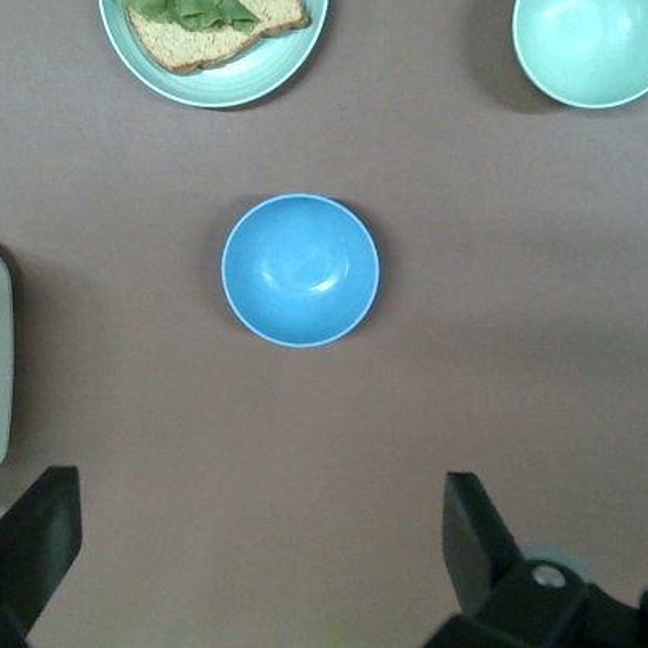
Q1. For a straight-on approach to the blue bowl located at x=299, y=256, what lateral and vertical repositioning does the gripper need first? (Unit: centimeters) No need to be exact. Number only. Count right and down as positive.
A1. 1, -4

Q2. How far should I advance the hand so its fingertips are level with the blue bowl located at x=299, y=256? (Unit: centimeters) No need to be exact. Number only.
A2. 42

